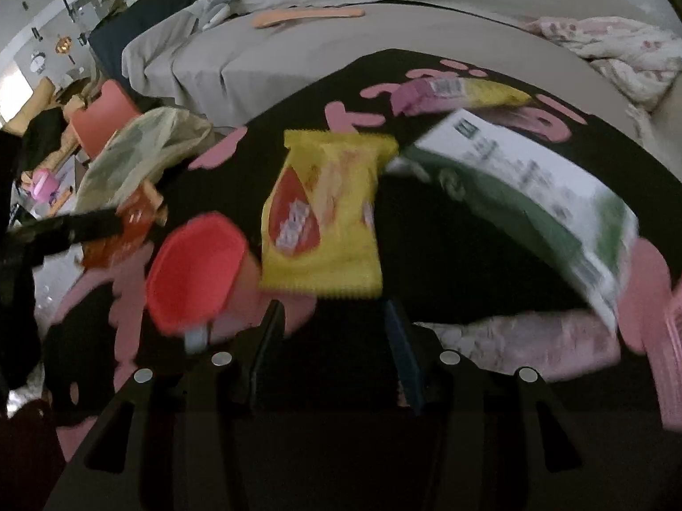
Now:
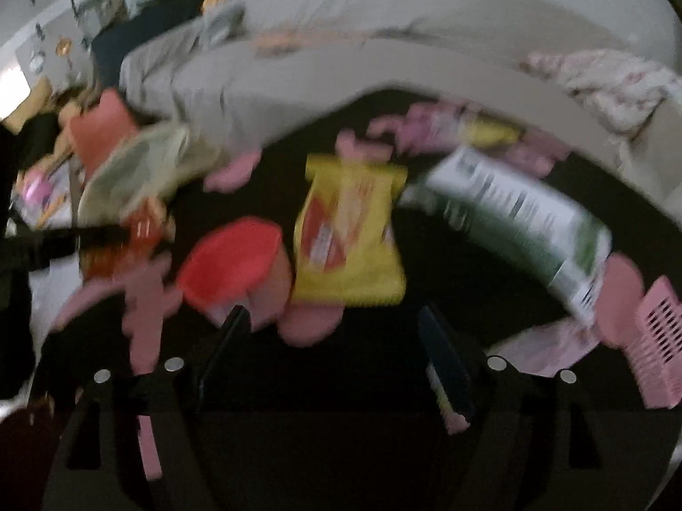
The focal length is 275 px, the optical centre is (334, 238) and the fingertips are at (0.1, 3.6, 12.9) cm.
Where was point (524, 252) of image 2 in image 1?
[535, 229]
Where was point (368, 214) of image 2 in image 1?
[348, 190]
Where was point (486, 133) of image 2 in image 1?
[489, 97]
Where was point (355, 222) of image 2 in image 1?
[333, 200]
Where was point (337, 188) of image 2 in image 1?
[316, 164]
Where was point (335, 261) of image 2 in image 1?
[308, 244]
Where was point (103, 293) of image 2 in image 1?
[96, 286]
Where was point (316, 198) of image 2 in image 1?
[289, 178]
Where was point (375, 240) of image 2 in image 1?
[354, 219]
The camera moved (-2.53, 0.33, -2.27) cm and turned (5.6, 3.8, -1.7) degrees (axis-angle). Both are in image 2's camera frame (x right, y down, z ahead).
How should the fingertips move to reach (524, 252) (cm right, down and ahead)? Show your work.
Match in image 1: (535, 229)
Lens distortion: too large to triangulate
Depth by eye ~ 13.9 cm
Right of the camera ~ 11.6 cm
Down from the camera ~ 0.8 cm
Offset = (right, down, depth) - fingertips = (11.6, 0.8, 13.9) - (0.1, 3.6, 12.9) = (11.5, -2.8, 1.0) cm
Between the fingers? no
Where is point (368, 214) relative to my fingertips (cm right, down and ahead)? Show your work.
Match in image 1: (348, 190)
Lens distortion: small
Corrected for the turn = (348, 190) rotated by (-5.6, -3.8, 1.7) degrees = (331, 218)
Parallax in x = 331 - 368 = -37 px
Pixels from centre = 331 - 334 = -3 px
Depth = (focal length * move right - pixels from centre * move ahead) / parallax = (275 * (-2.53) - (-3) * (-2.27)) / (-37) = (-695.75 - 6.81) / (-37) = -702.56 / (-37) = 19.0 cm
Right of the camera = (x - centre x) * depth / focal length = (368 - 334) * 19.0 / 275 = 2.3 cm
Down from the camera = (y - centre y) * depth / focal length = (214 - 238) * 19.0 / 275 = -1.7 cm
Offset = (right, down, depth) - fingertips = (2.3, -1.7, 19.0) - (0.1, 3.6, 12.9) = (2.2, -5.3, 6.1) cm
Between the fingers? no
